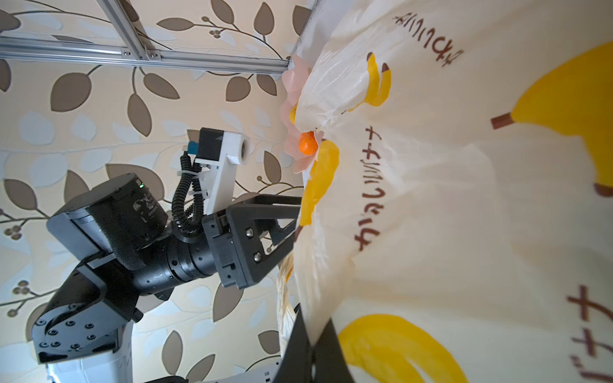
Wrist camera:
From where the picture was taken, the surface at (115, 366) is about 22.7cm away.
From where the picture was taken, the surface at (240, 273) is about 20.3cm away.
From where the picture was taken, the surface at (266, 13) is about 56.9cm away.
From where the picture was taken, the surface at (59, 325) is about 20.0cm away.
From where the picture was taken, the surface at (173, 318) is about 66.0cm away.
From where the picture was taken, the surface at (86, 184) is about 60.0cm away.
